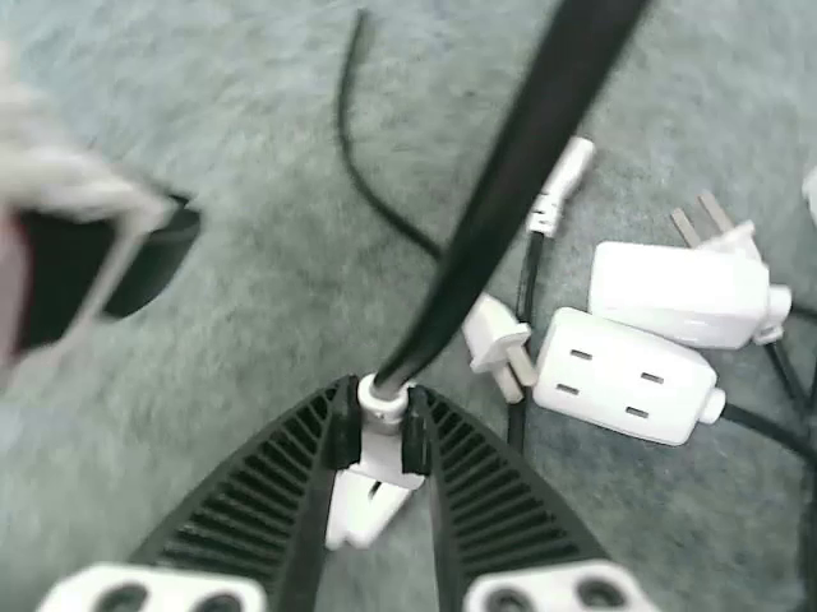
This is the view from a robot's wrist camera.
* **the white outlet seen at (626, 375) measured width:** 3.3 centimeters
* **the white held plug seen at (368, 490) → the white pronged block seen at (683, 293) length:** 11.8 centimeters
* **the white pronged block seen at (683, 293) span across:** 3.2 centimeters
